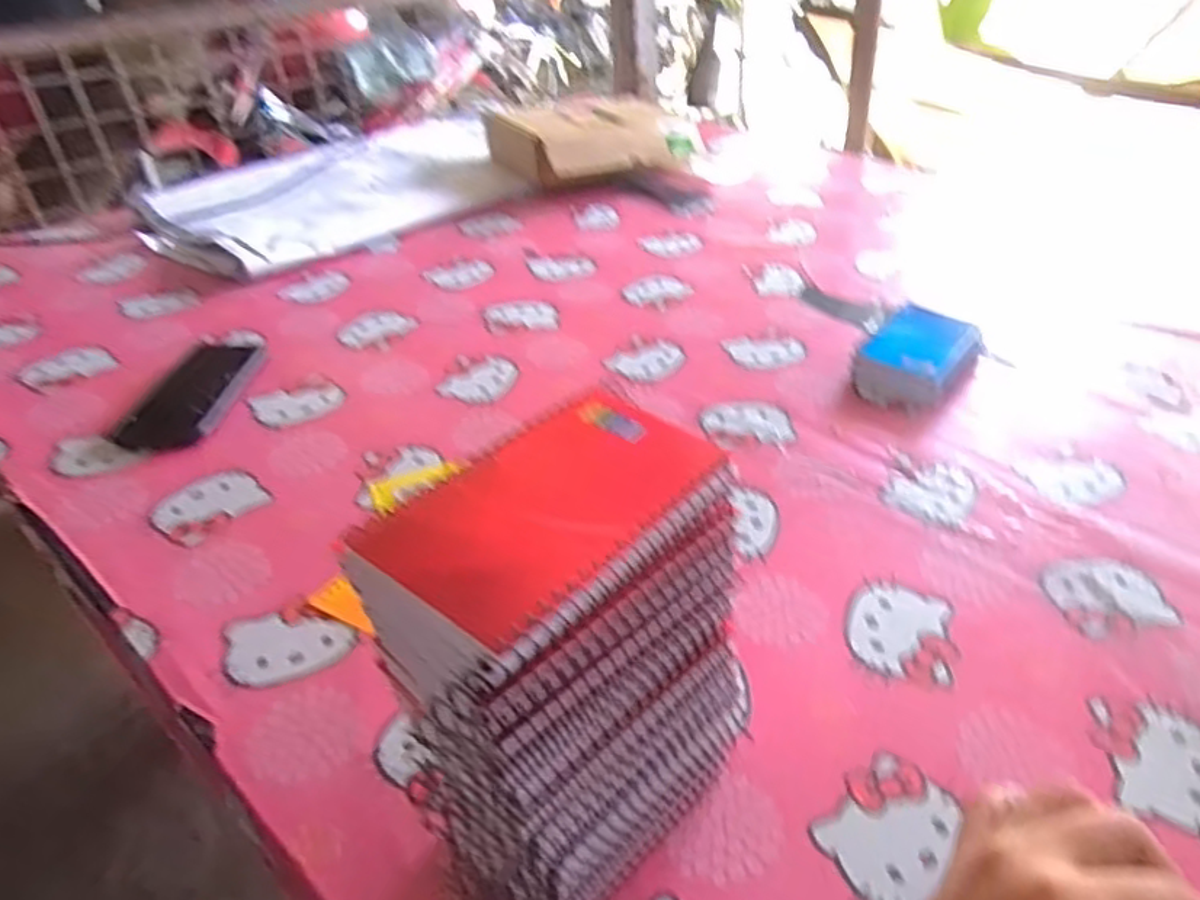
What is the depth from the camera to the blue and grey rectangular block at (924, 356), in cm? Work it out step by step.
Edges: (852, 355), (978, 355)
Actual span across the view: about 12.4 cm
Span in pixels = 978 - 852 = 126 px
Focal length: about 810 px
Distance from the camera = focal length * actual span / span in pixels = 810 * 12.4 / 126 = 79.7 cm
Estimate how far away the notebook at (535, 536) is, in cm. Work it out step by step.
Edges: (345, 568), (726, 455)
Actual span across the view: about 15.3 cm
Span in pixels = sqrt((726 - 345)^2 + (568 - 455)^2) = 397 px
Distance from the camera = focal length * actual span / span in pixels = 810 * 15.3 / 397 = 31.2 cm
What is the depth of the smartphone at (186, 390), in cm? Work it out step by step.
Edges: (138, 452), (249, 342)
Actual span across the view: about 14.8 cm
Span in pixels = sqrt((249 - 138)^2 + (452 - 342)^2) = 156 px
Distance from the camera = focal length * actual span / span in pixels = 810 * 14.8 / 156 = 76.8 cm
